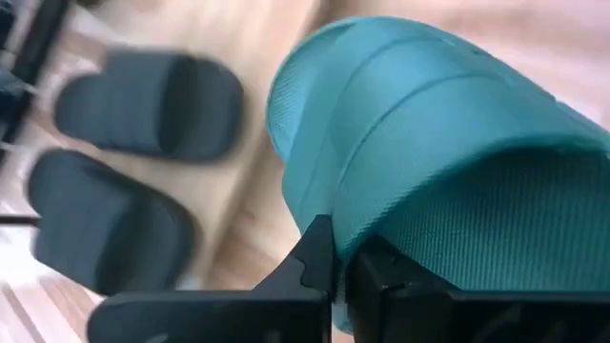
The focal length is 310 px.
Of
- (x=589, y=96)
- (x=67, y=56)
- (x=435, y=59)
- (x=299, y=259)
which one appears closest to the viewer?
(x=299, y=259)

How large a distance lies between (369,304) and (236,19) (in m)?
0.283

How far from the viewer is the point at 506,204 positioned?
0.112m

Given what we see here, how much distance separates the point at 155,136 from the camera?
234 mm

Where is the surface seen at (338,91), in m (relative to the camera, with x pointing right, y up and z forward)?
(0.013, 0.032, 0.120)

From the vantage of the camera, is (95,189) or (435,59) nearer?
(435,59)

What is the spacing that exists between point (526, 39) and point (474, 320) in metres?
0.252

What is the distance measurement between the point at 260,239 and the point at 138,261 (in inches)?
3.90

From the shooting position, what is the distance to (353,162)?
9.6 cm

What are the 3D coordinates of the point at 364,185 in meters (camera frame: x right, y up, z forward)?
(0.016, -0.003, 0.087)

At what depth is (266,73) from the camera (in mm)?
254

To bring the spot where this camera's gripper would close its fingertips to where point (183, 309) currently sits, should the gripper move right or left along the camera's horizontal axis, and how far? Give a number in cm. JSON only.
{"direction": "left", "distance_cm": 2.5}

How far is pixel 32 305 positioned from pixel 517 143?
1.888 ft

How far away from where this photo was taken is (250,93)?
25.8 centimetres

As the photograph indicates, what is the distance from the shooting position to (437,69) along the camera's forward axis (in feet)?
0.316

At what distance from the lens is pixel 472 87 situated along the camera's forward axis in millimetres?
87

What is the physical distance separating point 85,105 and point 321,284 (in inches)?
13.01

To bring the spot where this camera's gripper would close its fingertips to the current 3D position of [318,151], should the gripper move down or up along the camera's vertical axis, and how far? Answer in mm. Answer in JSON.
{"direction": "up", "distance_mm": 27}

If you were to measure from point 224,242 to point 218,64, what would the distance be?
0.161 m

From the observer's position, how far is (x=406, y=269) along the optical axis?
0.067m

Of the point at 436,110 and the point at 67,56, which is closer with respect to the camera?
the point at 436,110

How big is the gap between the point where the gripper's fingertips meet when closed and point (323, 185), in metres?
0.015

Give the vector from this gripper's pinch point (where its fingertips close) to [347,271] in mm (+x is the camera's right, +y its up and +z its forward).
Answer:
(1, -8, -23)

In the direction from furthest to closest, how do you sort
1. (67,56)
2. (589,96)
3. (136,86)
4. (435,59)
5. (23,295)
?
(67,56) → (23,295) → (136,86) → (589,96) → (435,59)

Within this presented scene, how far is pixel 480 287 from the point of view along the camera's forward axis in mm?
114

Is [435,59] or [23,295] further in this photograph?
[23,295]

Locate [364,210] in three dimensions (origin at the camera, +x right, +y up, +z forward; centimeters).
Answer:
(1.6, -1.0, 8.2)
